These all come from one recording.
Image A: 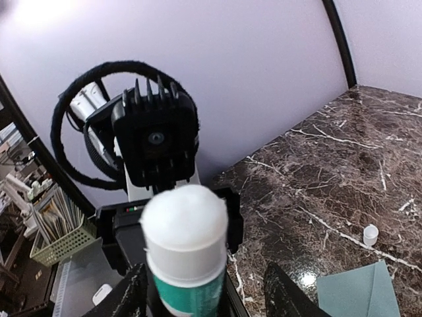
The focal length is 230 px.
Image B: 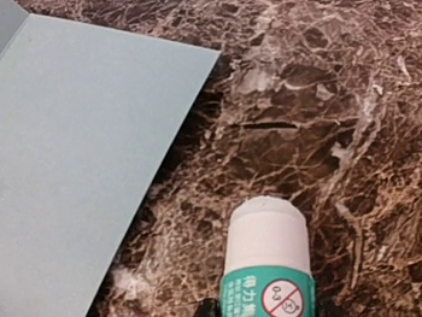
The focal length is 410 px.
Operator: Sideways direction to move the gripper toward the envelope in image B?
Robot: left
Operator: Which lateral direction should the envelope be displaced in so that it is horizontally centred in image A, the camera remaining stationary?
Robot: left
